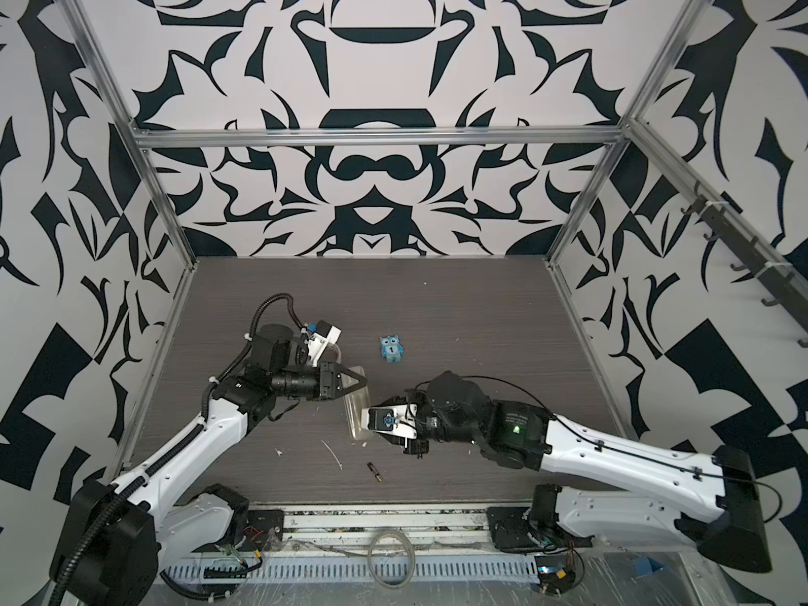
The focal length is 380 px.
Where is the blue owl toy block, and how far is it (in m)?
(391, 347), 1.004 m
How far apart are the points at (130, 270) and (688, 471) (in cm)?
111.8
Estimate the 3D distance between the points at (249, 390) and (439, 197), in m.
0.783
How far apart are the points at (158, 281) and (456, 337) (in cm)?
86.3
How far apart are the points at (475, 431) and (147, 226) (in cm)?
95.8
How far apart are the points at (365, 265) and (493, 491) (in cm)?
71.4
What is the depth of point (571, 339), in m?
1.065
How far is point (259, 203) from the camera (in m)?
1.112
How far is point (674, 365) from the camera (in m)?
0.806
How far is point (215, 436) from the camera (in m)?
0.519
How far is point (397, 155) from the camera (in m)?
1.009
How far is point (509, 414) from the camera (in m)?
0.535
